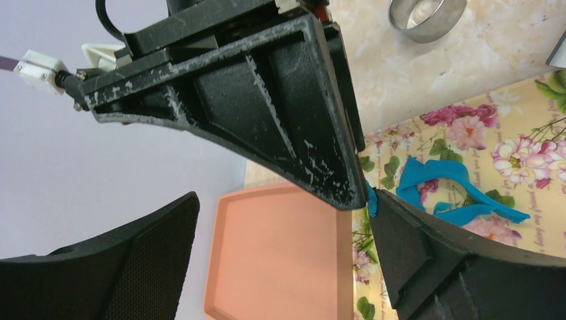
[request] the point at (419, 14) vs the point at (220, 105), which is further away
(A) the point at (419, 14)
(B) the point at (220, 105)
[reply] (A) the point at (419, 14)
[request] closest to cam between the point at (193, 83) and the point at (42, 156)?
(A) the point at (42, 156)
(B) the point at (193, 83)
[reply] (B) the point at (193, 83)
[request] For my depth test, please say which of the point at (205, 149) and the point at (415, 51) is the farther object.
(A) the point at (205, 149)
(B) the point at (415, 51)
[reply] (A) the point at (205, 149)
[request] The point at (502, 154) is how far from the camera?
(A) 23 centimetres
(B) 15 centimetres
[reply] (A) 23 centimetres
